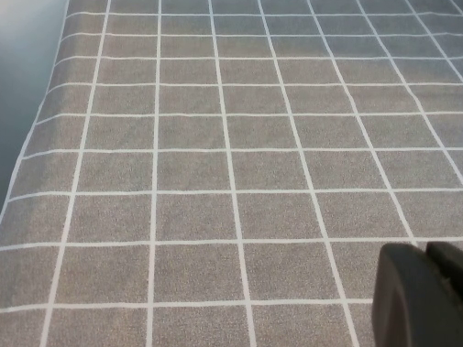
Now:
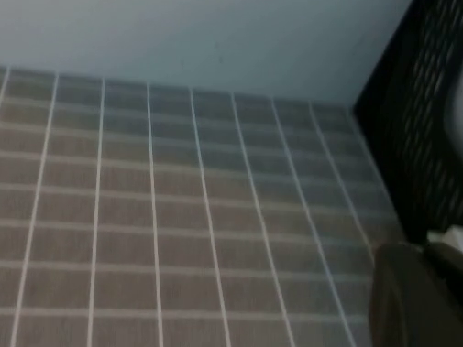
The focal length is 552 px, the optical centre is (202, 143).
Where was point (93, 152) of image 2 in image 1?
[208, 50]
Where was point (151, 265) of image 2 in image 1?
[293, 143]
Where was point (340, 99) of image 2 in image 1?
out of view
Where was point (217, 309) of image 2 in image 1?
[379, 181]
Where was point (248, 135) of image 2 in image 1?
[378, 22]
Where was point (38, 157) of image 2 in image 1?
[152, 57]
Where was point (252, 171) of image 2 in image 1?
[391, 53]
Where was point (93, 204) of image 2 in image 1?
[218, 94]
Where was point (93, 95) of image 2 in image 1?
[200, 4]
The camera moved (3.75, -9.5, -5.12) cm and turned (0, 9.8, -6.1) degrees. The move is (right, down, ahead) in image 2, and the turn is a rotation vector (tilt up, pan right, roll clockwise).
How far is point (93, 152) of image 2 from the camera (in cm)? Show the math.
In image 1: (208, 50)
Lens distortion: small
With the camera's turn undone = (208, 50) rotated by (0, -9.8, 6.1) degrees = (123, 45)
Parallax in y = 45 − 152 = -107 px
Pixels from centre = 45 − 143 = -98 px
Depth = (focal length × move down − pixels from centre × move ahead) ÷ parallax = (552 × (-9.5) − (-98) × (-5.12)) ÷ (-107) = (-5244 − 501.76) ÷ (-107) = -5745.76 ÷ (-107) = 53.7 cm
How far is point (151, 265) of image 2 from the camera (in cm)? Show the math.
In image 1: (293, 143)
Lens distortion: small
With the camera's turn undone = (293, 143) rotated by (0, -9.8, 6.1) degrees = (197, 148)
Parallax in y = 148 − 265 = -117 px
Pixels from centre = 148 − 143 = 5 px
Depth = (focal length × move down − pixels from centre × move ahead) ÷ parallax = (552 × (-9.5) − 5 × (-5.12)) ÷ (-117) = (-5244 − (-25.6)) ÷ (-117) = -5218.4 ÷ (-117) = 44.6 cm
